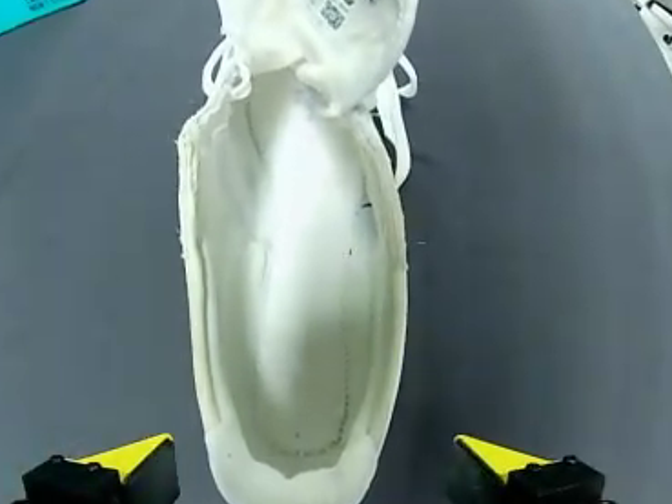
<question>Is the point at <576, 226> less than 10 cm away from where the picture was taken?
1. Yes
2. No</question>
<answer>2</answer>
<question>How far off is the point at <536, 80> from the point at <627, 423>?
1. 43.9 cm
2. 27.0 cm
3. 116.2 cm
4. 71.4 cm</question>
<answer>2</answer>
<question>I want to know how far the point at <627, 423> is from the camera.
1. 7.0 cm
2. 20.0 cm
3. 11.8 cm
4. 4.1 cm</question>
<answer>2</answer>
